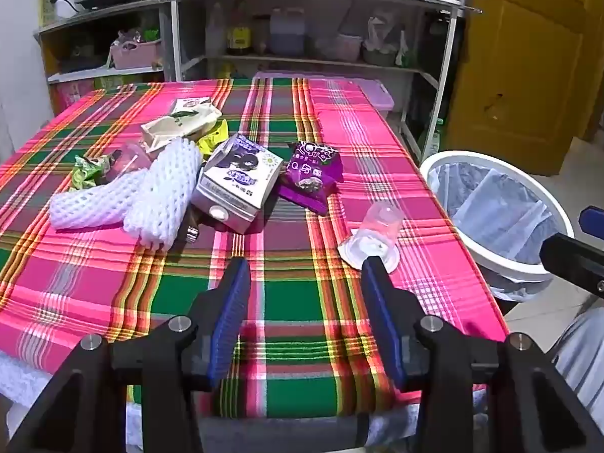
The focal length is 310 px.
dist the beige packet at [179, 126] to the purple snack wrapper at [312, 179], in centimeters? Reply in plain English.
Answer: The beige packet at [179, 126] and the purple snack wrapper at [312, 179] sit about 16.7 centimeters from each other.
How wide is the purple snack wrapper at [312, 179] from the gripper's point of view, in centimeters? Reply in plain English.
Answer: Side to side, the width of the purple snack wrapper at [312, 179] is about 4.9 centimeters.
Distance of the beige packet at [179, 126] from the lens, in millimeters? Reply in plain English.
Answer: Relative to the camera, the beige packet at [179, 126] sits at a depth of 322 millimeters.
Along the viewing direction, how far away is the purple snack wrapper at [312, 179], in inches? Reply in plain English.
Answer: The estimated depth of the purple snack wrapper at [312, 179] from the camera is 10.8 inches.
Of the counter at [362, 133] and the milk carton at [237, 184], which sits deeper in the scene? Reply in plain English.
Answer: For the counter at [362, 133] versus the milk carton at [237, 184], the deeper object is the counter.
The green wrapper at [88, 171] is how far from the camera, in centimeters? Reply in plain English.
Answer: From the lens, the green wrapper at [88, 171] is about 24.1 centimeters away.
